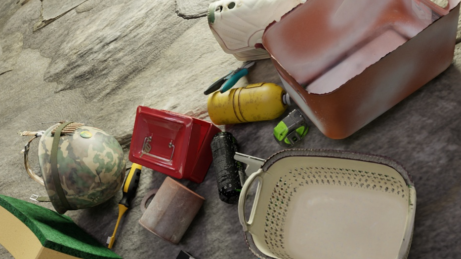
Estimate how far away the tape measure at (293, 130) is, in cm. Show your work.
Opposite edges: (277, 142), (305, 118)
True span ≈ 6.6 cm
Span in pixels = √((305 − 277)² + (142 − 118)²) = 37 px
Focal length ≈ 450 px
Depth = focal length × true span ÷ span in pixels = 450 × 6.6 ÷ 37 = 80.3 cm
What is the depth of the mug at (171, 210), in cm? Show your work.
Opposite edges: (182, 184), (152, 233)
True span ≈ 11.2 cm
Span in pixels = √((182 − 152)² + (233 − 184)²) = 57 px
Depth = focal length × true span ÷ span in pixels = 450 × 11.2 ÷ 57 = 88.4 cm
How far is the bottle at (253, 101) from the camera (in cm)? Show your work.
Opposite edges: (207, 107), (289, 98)
True span ≈ 15.9 cm
Span in pixels = √((289 − 207)² + (107 − 98)²) = 82 px
Depth = focal length × true span ÷ span in pixels = 450 × 15.9 ÷ 82 = 87.3 cm
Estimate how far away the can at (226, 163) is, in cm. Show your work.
Opposite edges: (222, 131), (235, 204)
True span ≈ 14.0 cm
Span in pixels = √((235 − 222)² + (204 − 131)²) = 74 px
Depth = focal length × true span ÷ span in pixels = 450 × 14.0 ÷ 74 = 85.1 cm
